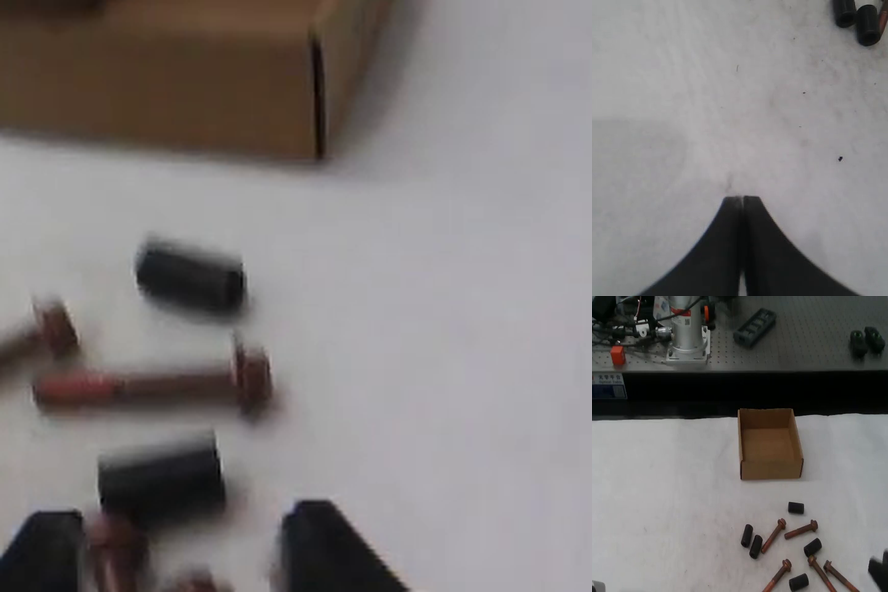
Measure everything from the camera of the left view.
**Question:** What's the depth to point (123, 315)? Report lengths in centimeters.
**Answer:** 27.8 centimeters

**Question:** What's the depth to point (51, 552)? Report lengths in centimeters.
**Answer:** 10.5 centimeters

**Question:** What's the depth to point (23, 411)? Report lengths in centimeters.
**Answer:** 25.8 centimeters

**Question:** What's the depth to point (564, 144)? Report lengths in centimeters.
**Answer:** 31.1 centimeters

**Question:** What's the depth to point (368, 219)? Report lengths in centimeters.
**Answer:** 29.8 centimeters

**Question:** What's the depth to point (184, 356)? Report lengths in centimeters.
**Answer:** 26.6 centimeters

